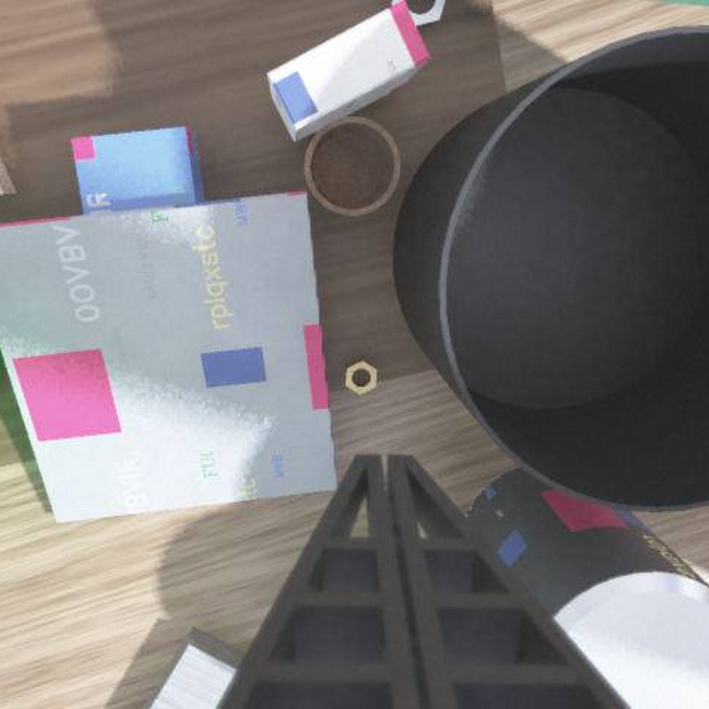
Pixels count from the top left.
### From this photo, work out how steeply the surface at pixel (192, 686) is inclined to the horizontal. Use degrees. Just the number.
0

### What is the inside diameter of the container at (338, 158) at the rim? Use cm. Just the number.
3.2

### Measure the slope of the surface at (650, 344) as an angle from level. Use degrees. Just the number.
0

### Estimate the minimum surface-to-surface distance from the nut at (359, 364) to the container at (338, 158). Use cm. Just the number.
6.2

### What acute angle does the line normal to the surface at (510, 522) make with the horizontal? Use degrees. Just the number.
0

